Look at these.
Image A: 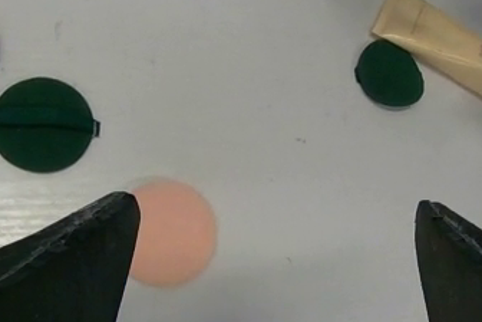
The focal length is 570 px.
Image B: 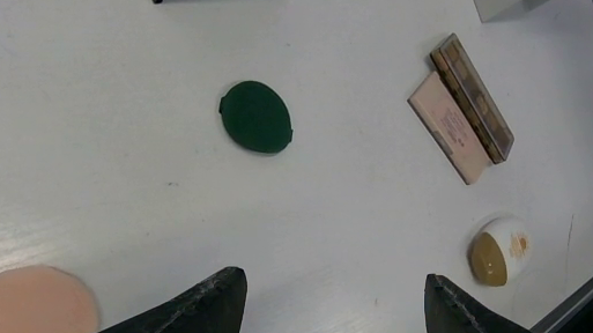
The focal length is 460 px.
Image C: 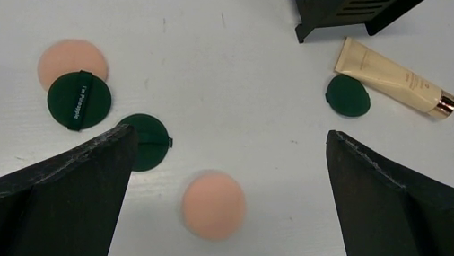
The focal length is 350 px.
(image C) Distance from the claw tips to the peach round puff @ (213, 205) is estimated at 0.20 m.
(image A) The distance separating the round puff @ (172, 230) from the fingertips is 0.19 m.
